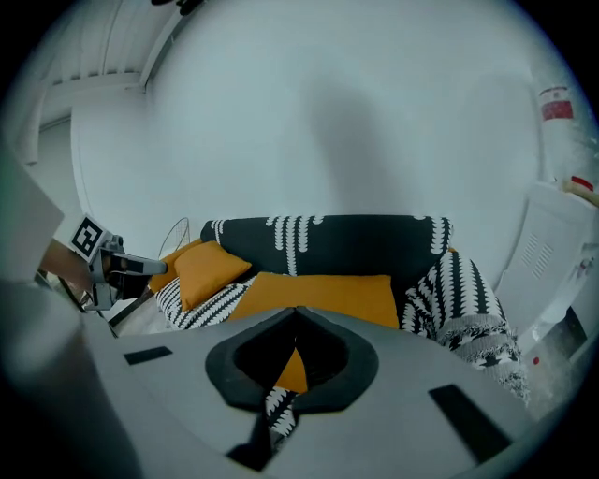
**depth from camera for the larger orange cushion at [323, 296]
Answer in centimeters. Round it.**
43 cm

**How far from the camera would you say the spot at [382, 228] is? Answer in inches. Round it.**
19 in

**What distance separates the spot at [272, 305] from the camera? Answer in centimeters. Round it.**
43 cm

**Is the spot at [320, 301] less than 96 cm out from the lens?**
yes

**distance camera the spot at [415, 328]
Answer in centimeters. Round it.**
32 cm

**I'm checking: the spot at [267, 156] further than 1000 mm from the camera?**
no

